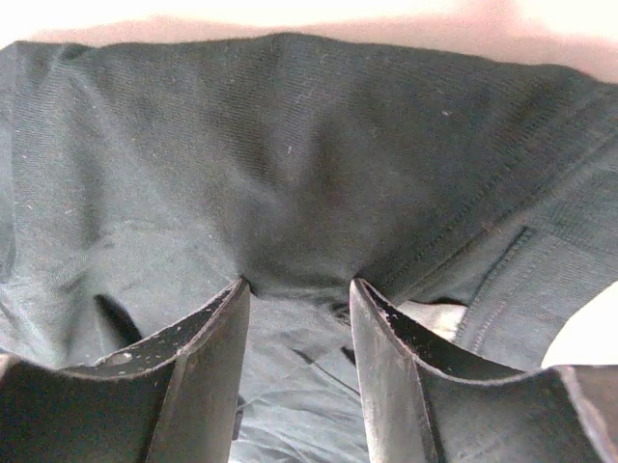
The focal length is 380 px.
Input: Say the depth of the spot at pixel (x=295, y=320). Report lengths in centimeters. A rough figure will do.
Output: 18 centimeters
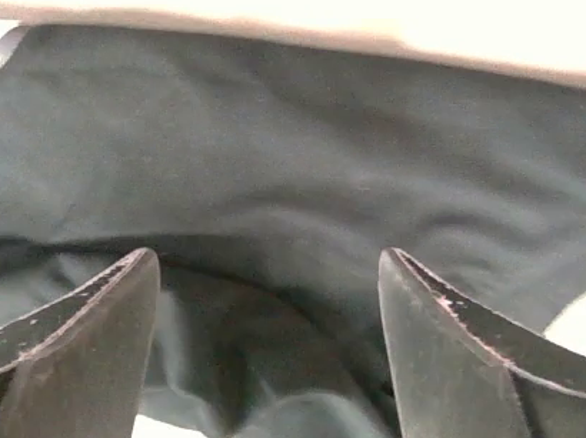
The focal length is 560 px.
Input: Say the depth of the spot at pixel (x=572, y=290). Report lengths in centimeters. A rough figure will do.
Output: 22 centimeters
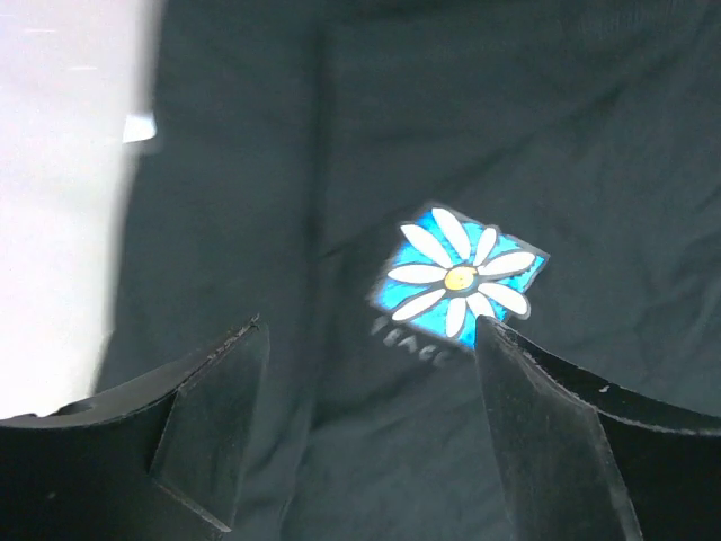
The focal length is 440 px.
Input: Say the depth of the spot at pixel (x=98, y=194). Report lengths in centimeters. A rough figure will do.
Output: 25 centimeters
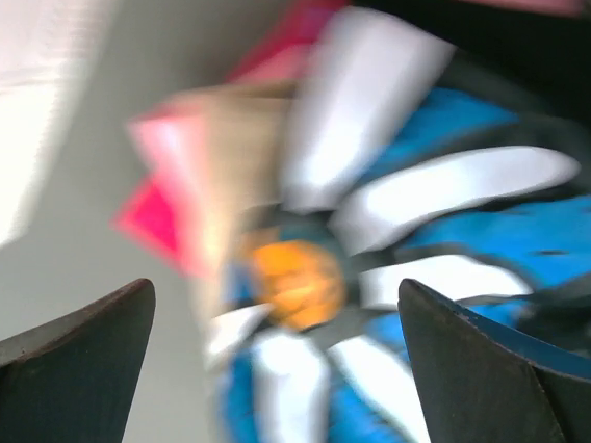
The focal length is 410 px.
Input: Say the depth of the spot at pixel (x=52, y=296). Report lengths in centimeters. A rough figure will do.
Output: 34 centimeters
